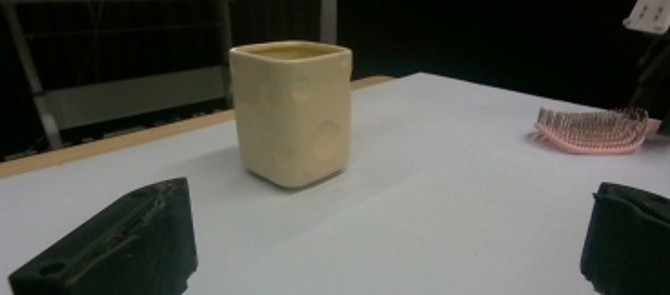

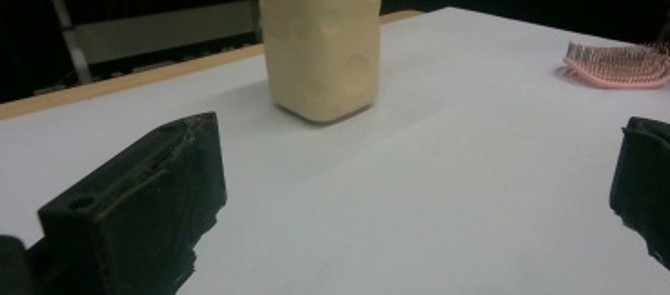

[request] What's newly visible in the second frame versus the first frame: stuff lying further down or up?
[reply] down
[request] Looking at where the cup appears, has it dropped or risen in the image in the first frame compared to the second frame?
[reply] dropped
